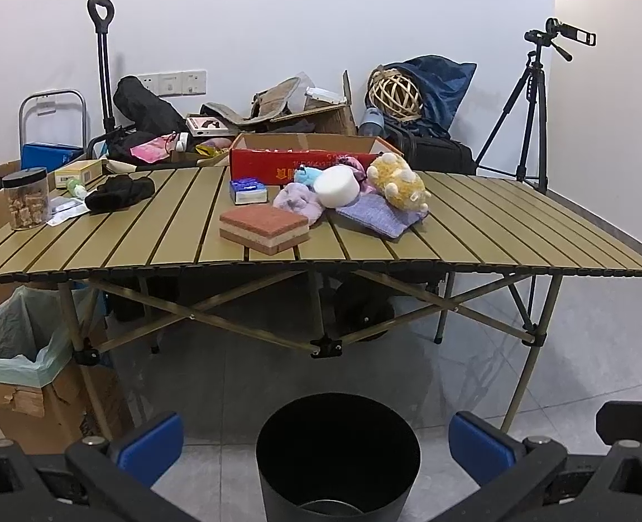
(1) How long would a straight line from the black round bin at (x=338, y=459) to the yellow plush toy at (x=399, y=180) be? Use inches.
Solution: 17.9in.
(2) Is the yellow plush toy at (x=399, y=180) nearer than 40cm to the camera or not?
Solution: No.
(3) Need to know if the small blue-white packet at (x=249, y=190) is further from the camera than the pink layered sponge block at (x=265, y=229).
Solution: Yes.
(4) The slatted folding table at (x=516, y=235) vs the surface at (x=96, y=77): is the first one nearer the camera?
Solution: Yes.
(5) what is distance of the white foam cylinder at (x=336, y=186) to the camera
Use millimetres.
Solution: 581mm.
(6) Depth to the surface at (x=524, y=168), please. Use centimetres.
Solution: 139.5cm.
